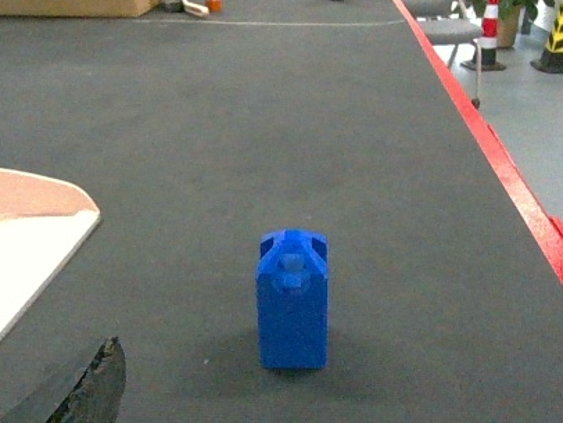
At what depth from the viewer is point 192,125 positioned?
32.10 inches

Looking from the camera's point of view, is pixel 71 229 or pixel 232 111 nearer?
pixel 71 229

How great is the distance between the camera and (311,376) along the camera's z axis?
1.224ft

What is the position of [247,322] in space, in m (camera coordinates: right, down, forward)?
(-0.026, 0.085, 0.423)

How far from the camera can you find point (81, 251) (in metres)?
0.52

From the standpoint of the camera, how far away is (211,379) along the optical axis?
37.2 cm

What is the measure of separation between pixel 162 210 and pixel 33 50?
0.82 m

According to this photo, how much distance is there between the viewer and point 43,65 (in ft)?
3.58

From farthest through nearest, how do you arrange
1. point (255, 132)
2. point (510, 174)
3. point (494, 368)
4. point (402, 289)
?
1. point (255, 132)
2. point (510, 174)
3. point (402, 289)
4. point (494, 368)

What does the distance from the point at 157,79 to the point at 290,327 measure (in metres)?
0.76

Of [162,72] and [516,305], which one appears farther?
[162,72]

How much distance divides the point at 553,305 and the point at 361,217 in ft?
0.66

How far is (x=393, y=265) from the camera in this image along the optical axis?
490 mm

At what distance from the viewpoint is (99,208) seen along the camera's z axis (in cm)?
59.0

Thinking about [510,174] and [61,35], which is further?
[61,35]

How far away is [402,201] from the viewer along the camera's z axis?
59.9 centimetres

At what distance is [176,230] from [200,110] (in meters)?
0.37

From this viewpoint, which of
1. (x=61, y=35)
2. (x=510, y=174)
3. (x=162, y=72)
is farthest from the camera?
(x=61, y=35)

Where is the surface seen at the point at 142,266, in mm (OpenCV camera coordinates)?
(-123, 49, 493)

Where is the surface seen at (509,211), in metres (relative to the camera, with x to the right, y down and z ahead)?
(0.240, 0.000, 0.576)

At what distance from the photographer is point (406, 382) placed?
368 millimetres

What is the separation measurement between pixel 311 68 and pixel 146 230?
0.62m

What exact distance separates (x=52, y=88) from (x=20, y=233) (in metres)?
0.52
